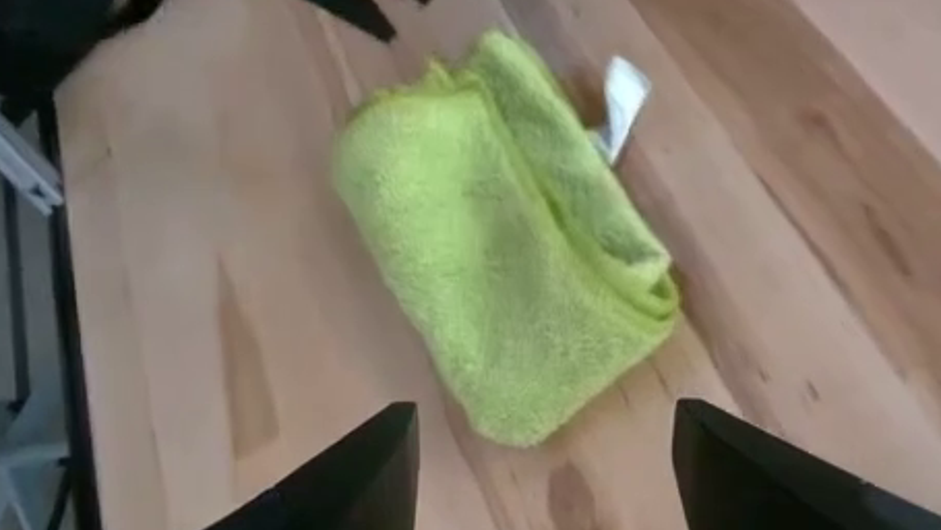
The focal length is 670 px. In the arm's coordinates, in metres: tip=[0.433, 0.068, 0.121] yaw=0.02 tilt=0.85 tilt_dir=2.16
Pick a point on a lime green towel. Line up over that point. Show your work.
Lime green towel: pixel (522, 257)
Going straight down, the gripper lands at: (730, 483)
Offset right in the picture ≈ -0.052 m
Offset up in the picture ≈ 0.073 m
Picture right, in the arm's axes = (cos(yaw), sin(yaw)) = (cos(0.02), sin(0.02)) = (1.000, 0.020)
Picture up, in the arm's axes = (-sin(yaw), cos(yaw)) = (-0.020, 1.000)
Move = offset right · picture right + offset up · picture up = -0.052 · (1.000, 0.020) + 0.073 · (-0.020, 1.000) = (-0.053, 0.072) m
Goal = tip + move = (0.433, 0.068) + (-0.053, 0.072) = (0.380, 0.140) m
Length of the move = √((-0.053)² + 0.072²) = 0.089 m
Lined up before the move (within 0.02 m)? 0.089 ≥ 0.02, so no
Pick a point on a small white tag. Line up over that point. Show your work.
Small white tag: pixel (627, 85)
Going straight down, the gripper lands at: (730, 483)
Offset right in the picture ≈ -0.020 m
Offset up in the picture ≈ 0.148 m
Picture right, in the arm's axes = (cos(yaw), sin(yaw)) = (cos(0.02), sin(0.02)) = (1.000, 0.020)
Picture up, in the arm's axes = (-sin(yaw), cos(yaw)) = (-0.020, 1.000)
Move = offset right · picture right + offset up · picture up = -0.020 · (1.000, 0.020) + 0.148 · (-0.020, 1.000) = (-0.023, 0.148) m
Goal = tip + move = (0.433, 0.068) + (-0.023, 0.148) = (0.410, 0.216) m
Length of the move = √((-0.023)² + 0.148²) = 0.150 m
Lined up before the move (within 0.02 m)? 0.150 ≥ 0.02, so no
